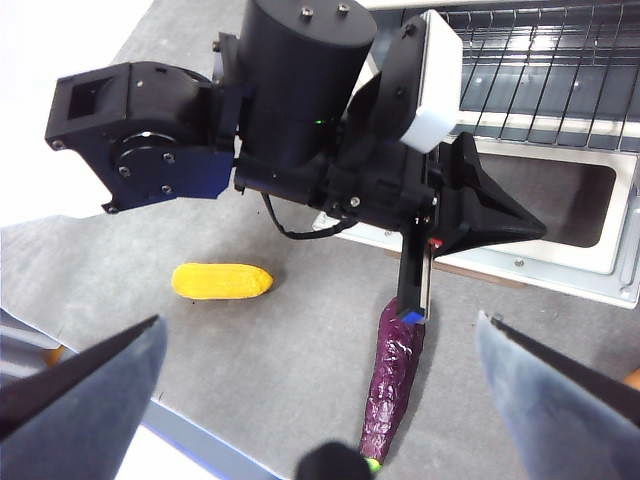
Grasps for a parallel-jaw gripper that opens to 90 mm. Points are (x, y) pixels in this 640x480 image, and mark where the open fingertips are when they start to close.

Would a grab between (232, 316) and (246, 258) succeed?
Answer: Yes

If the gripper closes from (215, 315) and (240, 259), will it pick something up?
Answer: Yes

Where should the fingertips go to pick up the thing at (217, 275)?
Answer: [[200, 314], [253, 260]]

